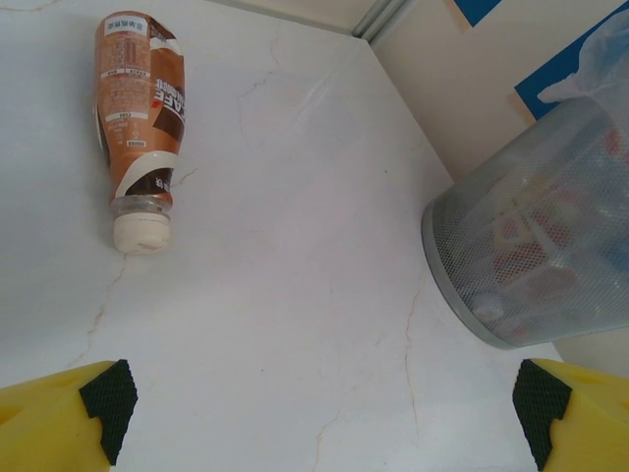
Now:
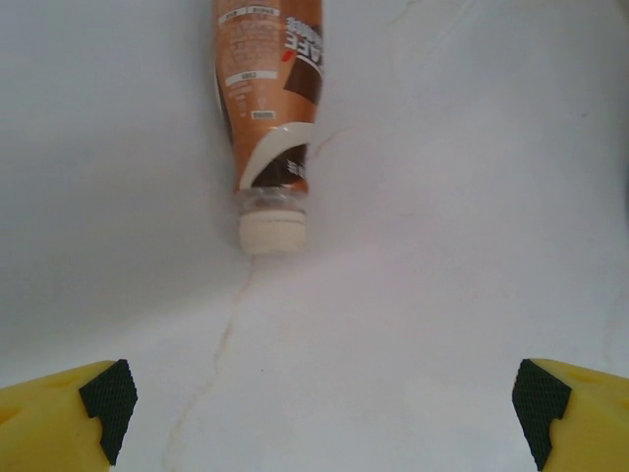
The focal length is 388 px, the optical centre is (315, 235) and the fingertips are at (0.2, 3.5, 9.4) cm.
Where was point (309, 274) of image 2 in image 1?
[172, 270]
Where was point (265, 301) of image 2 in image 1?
[135, 289]
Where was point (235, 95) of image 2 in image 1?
[113, 128]
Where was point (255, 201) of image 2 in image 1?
[127, 206]
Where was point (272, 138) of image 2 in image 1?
[143, 160]
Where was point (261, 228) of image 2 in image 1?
[132, 225]
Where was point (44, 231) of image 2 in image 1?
out of view
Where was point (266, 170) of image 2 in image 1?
[138, 182]
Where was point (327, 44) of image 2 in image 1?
[187, 102]
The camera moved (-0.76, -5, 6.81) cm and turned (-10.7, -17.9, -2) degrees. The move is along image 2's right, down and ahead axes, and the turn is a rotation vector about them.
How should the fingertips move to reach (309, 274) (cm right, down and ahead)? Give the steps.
Match in image 1: (172, 270)
Lens distortion: small
With the camera's turn undone = (172, 270) rotated by (10.7, 17.9, 2) degrees = (300, 194)
Shift in y = 194 - 274 = -80 px
Pixels from centre = 194 - 235 = -41 px
Depth = (focal length · move down - pixels from centre · move ahead) / shift = (388 · (-5) - (-41) · 6.81) / (-80) = (-1940 - (-279.21)) / (-80) = -1660.79 / (-80) = 20.8 cm
Right of the camera = (x - centre x) · depth / focal length = (309 - 315) · 20.8 / 388 = -0.3 cm
Down from the camera = (y - centre y) · depth / focal length = (274 - 235) · 20.8 / 388 = 2.1 cm
From the fingertips = (right, down, depth) - fingertips = (-0.3, 2.1, 20.8) - (0.2, 3.5, 9.4) = (-0.5, -1.4, 11.4) cm
Between the fingers? no
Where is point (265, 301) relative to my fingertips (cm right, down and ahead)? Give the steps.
Match in image 1: (135, 289)
Lens distortion: small
With the camera's turn undone = (135, 289) rotated by (10.7, 17.9, 2) degrees = (268, 210)
Shift in y = 210 - 301 = -91 px
Pixels from centre = 210 - 235 = -25 px
Depth = (focal length · move down - pixels from centre · move ahead) / shift = (388 · (-5) - (-25) · 6.81) / (-91) = (-1940 - (-170.25)) / (-91) = -1769.75 / (-91) = 19.4 cm
Right of the camera = (x - centre x) · depth / focal length = (265 - 315) · 19.4 / 388 = -2.5 cm
Down from the camera = (y - centre y) · depth / focal length = (301 - 235) · 19.4 / 388 = 3.3 cm
From the fingertips = (right, down, depth) - fingertips = (-2.5, 3.3, 19.4) - (0.2, 3.5, 9.4) = (-2.7, -0.2, 10.0) cm
Between the fingers? no
